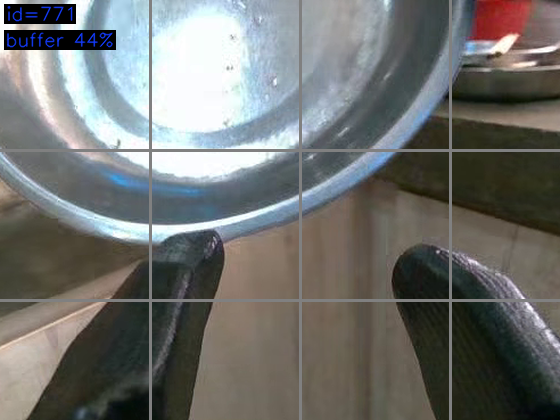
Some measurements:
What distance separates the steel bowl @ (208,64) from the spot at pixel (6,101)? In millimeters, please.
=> 76
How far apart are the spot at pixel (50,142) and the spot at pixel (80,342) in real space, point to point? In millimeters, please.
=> 124
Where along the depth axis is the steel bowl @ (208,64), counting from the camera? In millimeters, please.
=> 183
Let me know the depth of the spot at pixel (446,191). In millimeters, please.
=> 431
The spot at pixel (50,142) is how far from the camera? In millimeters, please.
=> 169
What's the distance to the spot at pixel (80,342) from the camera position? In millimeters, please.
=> 67
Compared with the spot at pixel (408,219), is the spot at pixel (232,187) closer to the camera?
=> Yes.
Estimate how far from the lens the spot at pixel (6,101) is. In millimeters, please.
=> 168
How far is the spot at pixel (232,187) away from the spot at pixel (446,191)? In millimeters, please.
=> 318
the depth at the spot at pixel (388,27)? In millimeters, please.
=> 167
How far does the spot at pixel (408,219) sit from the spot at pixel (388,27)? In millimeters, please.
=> 358
